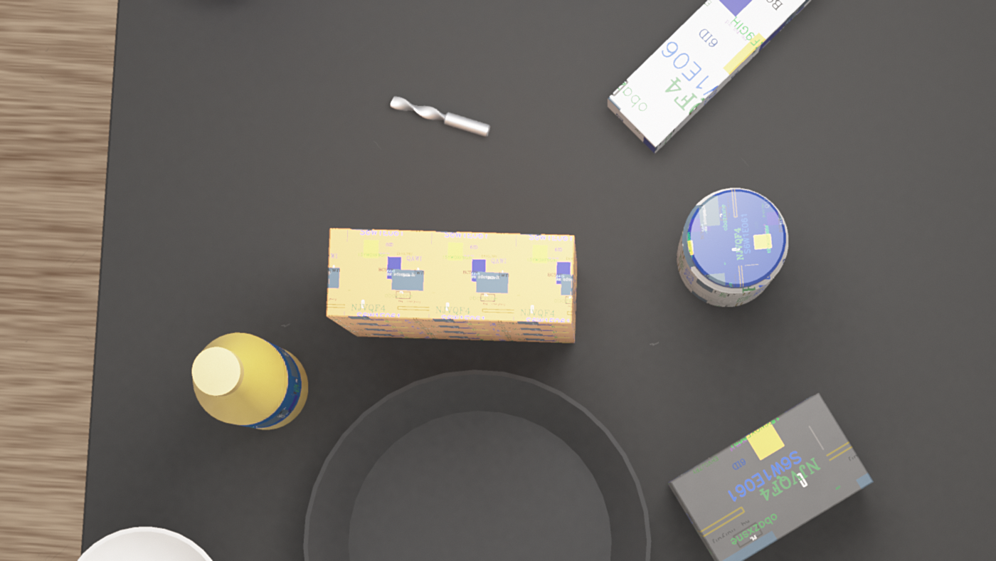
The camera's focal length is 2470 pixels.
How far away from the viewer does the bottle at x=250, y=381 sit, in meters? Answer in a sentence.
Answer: It's roughly 1.58 m from the lens.
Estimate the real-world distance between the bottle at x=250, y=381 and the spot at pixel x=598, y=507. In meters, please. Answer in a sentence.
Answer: The distance is about 0.30 m.
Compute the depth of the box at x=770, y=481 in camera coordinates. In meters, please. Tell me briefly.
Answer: Around 1.66 m.
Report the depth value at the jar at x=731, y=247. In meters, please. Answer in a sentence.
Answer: I'd say 1.61 m.
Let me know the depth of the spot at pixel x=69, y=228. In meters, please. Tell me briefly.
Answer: Roughly 2.47 m.
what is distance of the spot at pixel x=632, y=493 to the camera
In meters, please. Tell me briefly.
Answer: 1.71 m, roughly.
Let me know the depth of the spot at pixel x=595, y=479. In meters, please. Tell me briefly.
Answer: Looks like 1.74 m.
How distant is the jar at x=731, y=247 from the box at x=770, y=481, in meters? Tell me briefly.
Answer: Approximately 0.17 m.
